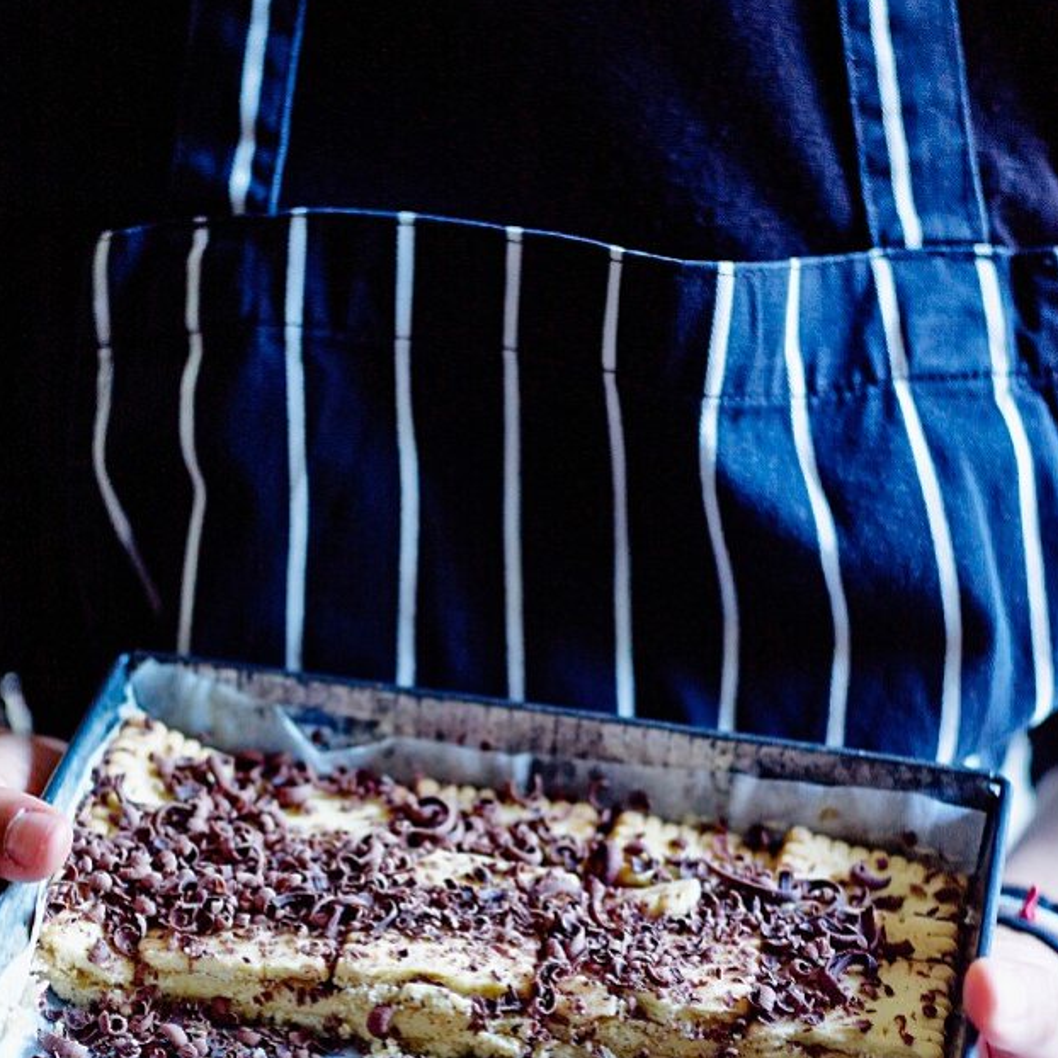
Can you estimate how long the dessert portion is? Roughly is fine. Don't use digits. Twenty-three centimetres
Camera distance of the dessert portion? Roughly is fine. Don't use digits. Sixty-nine centimetres
